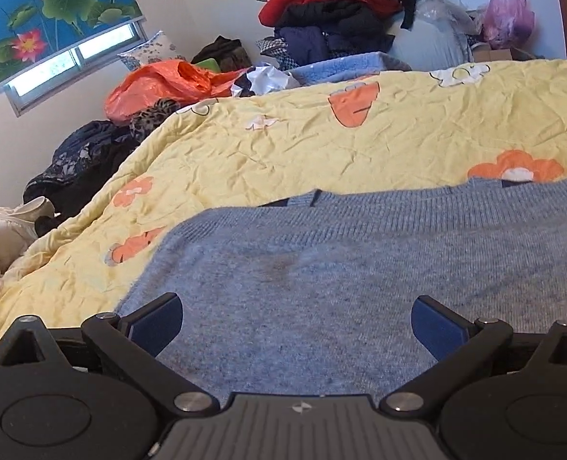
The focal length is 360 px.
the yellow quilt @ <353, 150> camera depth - 445 millimetres
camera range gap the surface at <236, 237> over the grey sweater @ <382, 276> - 123 millimetres
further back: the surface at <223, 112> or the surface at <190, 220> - The surface at <223, 112>
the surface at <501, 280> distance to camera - 172 millimetres
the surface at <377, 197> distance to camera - 332 millimetres
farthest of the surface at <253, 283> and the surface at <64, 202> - The surface at <64, 202>
